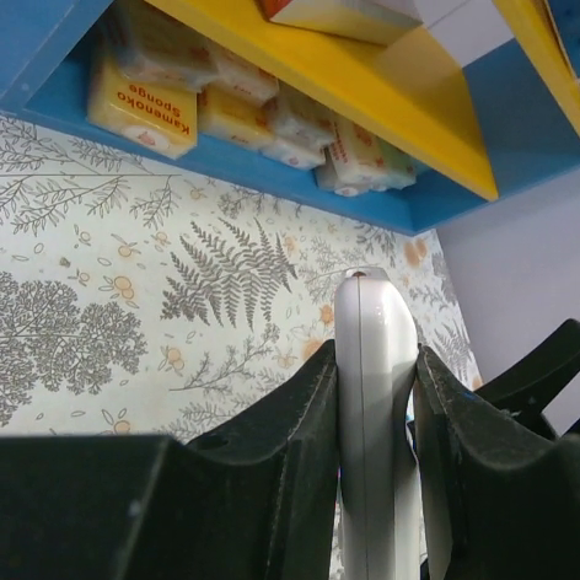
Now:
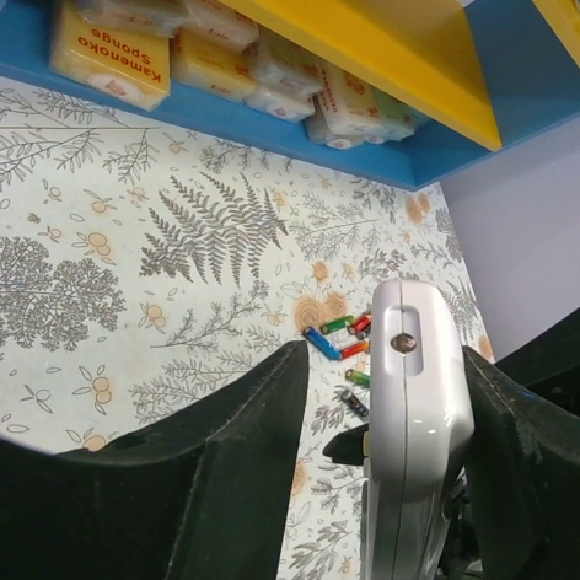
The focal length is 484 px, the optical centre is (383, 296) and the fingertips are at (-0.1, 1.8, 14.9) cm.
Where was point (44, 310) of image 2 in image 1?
[71, 353]
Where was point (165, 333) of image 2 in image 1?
[183, 376]
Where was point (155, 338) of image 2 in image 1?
[174, 381]
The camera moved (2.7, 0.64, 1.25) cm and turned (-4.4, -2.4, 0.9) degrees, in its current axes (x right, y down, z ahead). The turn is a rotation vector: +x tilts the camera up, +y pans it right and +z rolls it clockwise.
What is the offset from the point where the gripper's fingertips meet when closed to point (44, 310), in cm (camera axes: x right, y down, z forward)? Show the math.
Match in image 1: (71, 353)
Lens distortion: small
Corrected for the turn = (71, 353) rotated by (4.4, 2.4, -0.9) degrees = (101, 319)
Parallax in x = 101 − 44 = 57 px
Pixels from centre = 101 − 383 = -282 px
Depth = (focal length × move right − pixels from centre × move ahead) / parallax = (484 × 2.7 − (-282) × 1.25) / 57 = (1306.8 − (-352.5)) / 57 = 1659.3 / 57 = 29.1 cm
Right of the camera ≈ -20.7 cm
Down from the camera ≈ 0.8 cm
Offset = (right, down, depth) − fingertips = (-20.7, 0.8, 29.1) − (-0.1, 1.8, 14.9) = (-20.6, -1.0, 14.2) cm
Between the fingers? no
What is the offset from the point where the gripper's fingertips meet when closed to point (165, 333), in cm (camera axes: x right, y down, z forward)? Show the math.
Match in image 1: (183, 376)
Lens distortion: small
Corrected for the turn = (183, 376) rotated by (4.4, 2.4, -0.9) degrees = (209, 340)
Parallax in x = 209 − 165 = 44 px
Pixels from centre = 209 − 383 = -174 px
Depth = (focal length × move right − pixels from centre × move ahead) / parallax = (484 × 2.7 − (-174) × 1.25) / 44 = (1306.8 − (-217.5)) / 44 = 1524.3 / 44 = 34.6 cm
Right of the camera = (x − centre x) × depth / focal length = (165 − 383) × 34.6 / 484 = -15.6 cm
Down from the camera = (y − centre y) × depth / focal length = (333 − 296) × 34.6 / 484 = 2.6 cm
Offset = (right, down, depth) − fingertips = (-15.6, 2.6, 34.6) − (-0.1, 1.8, 14.9) = (-15.5, 0.8, 19.7) cm
Between the fingers? no
